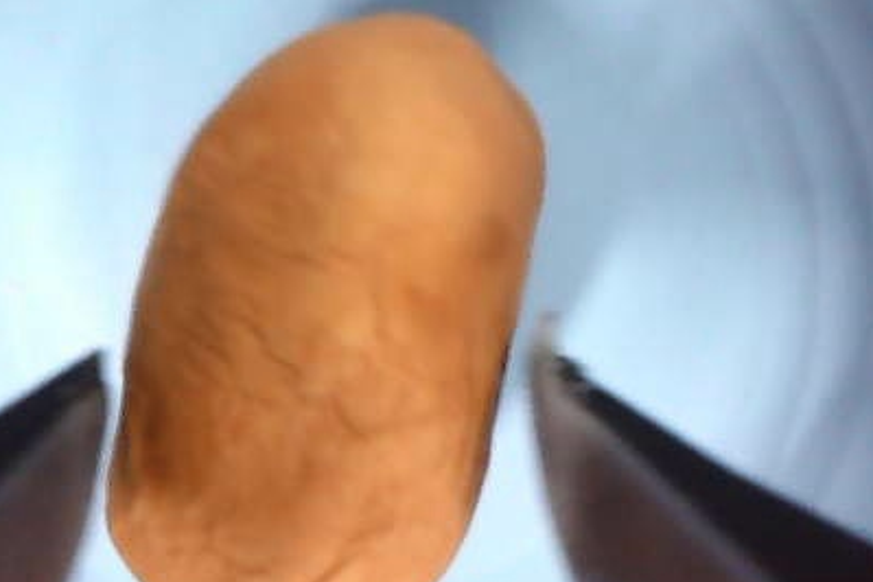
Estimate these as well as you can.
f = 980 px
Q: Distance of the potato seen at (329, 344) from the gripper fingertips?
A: 1.9 centimetres.
